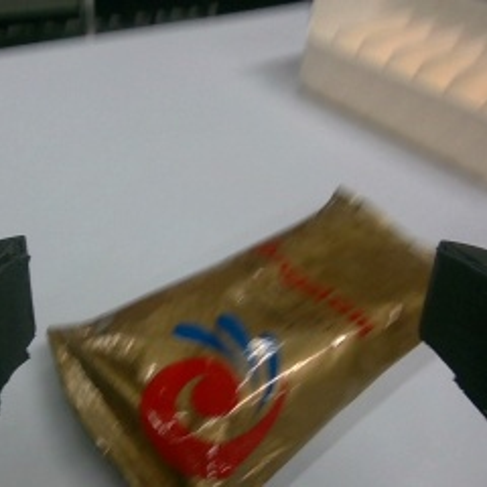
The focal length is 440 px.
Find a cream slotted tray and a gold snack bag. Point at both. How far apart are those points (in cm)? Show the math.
Cream slotted tray: pixel (477, 76), depth ≈ 32.2 cm
Gold snack bag: pixel (212, 372), depth ≈ 15.5 cm
Offset in the image plane ≈ 26.6 cm
Depth offset = 32.2 - 15.5 = 16.7 cm
Total distance = √(offset in the image plane² + depth offset²) = √(26.6² + 16.7²) = 31.4 cm
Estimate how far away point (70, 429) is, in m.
0.16
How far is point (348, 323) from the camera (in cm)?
17.8
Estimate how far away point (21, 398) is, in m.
0.17
